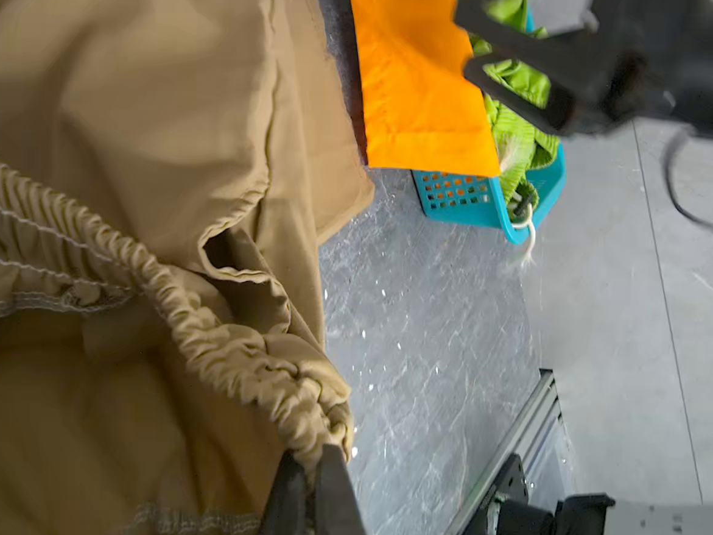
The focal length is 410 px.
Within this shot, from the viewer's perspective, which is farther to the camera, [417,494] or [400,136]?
[417,494]

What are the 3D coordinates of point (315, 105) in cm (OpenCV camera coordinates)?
(-3.9, -14.0, 36.8)

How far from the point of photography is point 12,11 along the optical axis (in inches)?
6.43

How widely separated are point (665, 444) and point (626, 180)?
41.1cm

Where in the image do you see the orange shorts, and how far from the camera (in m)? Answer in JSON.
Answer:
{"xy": [413, 53], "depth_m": 0.376}

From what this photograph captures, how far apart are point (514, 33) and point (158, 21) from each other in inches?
7.23

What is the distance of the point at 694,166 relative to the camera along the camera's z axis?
611 mm

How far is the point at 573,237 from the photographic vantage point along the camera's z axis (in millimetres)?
719

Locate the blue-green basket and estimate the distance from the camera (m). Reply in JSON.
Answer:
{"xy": [456, 194], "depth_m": 0.456}

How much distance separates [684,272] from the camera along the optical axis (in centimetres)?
65.5

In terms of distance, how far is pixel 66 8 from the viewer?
0.178 m

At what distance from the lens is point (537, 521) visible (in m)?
0.504

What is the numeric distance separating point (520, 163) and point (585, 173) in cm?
32.9

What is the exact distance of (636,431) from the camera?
759 mm

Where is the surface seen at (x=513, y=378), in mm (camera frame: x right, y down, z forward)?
(235, 156, 668)

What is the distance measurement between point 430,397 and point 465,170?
23.8 cm

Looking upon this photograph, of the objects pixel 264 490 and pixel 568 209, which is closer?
pixel 264 490

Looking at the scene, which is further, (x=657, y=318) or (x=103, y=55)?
(x=657, y=318)

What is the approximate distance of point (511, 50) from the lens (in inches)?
8.21
